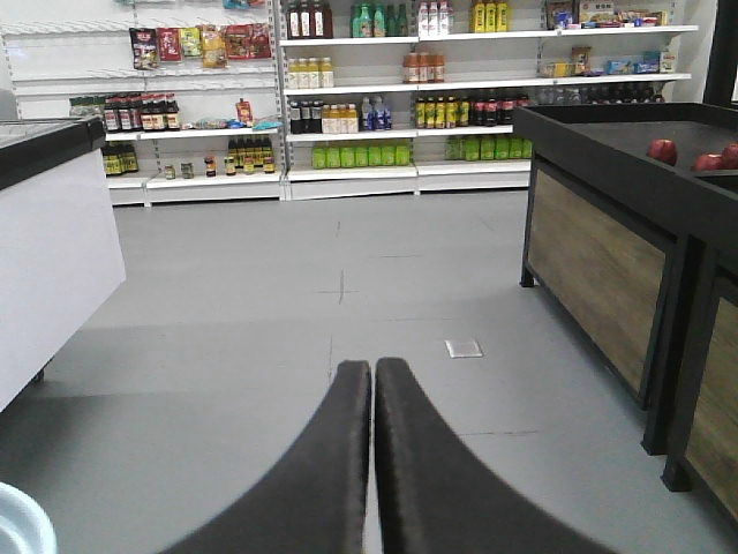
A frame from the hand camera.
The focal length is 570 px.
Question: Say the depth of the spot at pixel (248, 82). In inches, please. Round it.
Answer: 159 inches.

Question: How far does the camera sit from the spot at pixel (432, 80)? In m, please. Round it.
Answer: 3.95 metres.

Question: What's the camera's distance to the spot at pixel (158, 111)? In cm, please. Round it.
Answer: Depth: 385 centimetres.

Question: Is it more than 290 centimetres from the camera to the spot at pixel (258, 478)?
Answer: no

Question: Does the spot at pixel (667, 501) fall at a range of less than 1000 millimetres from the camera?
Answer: no

